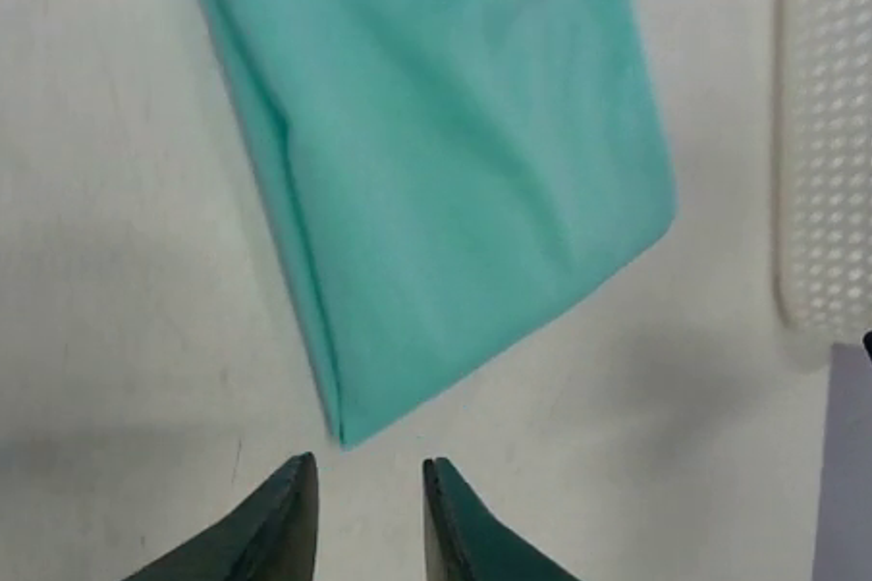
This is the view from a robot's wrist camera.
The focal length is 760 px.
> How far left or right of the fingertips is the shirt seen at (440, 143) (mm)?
right by 18
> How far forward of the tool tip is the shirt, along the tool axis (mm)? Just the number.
151
